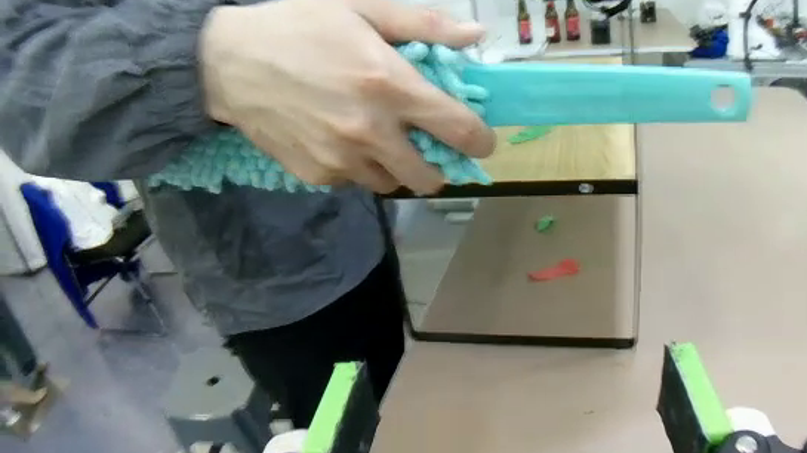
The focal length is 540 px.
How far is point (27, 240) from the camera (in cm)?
243.5
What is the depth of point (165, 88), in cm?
23.4
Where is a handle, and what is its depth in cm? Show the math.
Position in the image: (530, 94)
Edges: (606, 65), (607, 123)
Apparent span = sqrt((607 - 606)^2 + (123 - 65)^2) = 58 px
Real span: about 2.9 cm
Depth = focal length * real span / apparent span = 540 * 2.9 / 58 = 27.0 cm
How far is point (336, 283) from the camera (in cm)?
58.6
